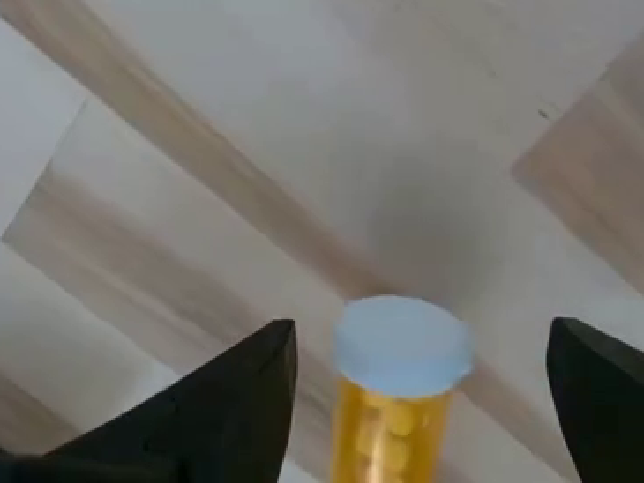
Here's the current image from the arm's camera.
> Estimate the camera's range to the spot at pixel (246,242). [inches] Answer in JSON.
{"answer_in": 4.9}
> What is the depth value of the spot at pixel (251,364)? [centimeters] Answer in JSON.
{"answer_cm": 8.3}
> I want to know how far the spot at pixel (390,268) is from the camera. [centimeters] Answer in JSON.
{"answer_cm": 12.2}
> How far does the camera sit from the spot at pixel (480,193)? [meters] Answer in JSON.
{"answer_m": 0.113}
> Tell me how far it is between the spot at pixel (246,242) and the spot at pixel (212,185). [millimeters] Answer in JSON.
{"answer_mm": 14}
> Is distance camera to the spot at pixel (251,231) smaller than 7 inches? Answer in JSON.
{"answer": true}
